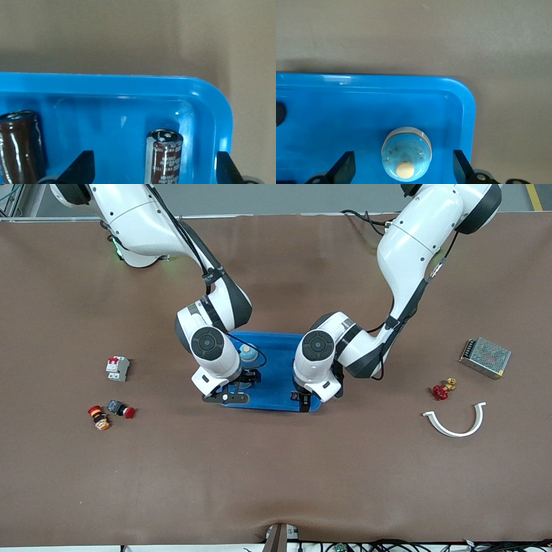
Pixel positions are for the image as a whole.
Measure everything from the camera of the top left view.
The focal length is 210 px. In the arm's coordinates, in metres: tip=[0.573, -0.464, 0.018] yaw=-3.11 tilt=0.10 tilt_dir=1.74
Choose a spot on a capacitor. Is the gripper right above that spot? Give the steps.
Capacitor: pixel (163, 162)
Going straight down, the gripper lands at: (155, 162)
Offset right in the picture: about 0.007 m
Offset up in the picture: about 0.004 m
Picture right, in the arm's axes = (cos(yaw), sin(yaw)) = (cos(-3.11), sin(-3.11)) = (-1.000, -0.032)
Picture up, in the arm's axes = (-sin(yaw), cos(yaw)) = (0.032, -1.000)
Move = offset right * picture right + offset up * picture up = 0.007 * (-1.000, -0.032) + 0.004 * (0.032, -1.000) = (-0.007, -0.004) m
Goal = tip + move = (0.573, -0.464) + (-0.007, -0.004) = (0.566, -0.468) m
Length of the move = sqrt((-0.007)^2 + (-0.004)^2) = 0.008 m
Lined up (within 0.02 m)? 0.008 < 0.02, so yes
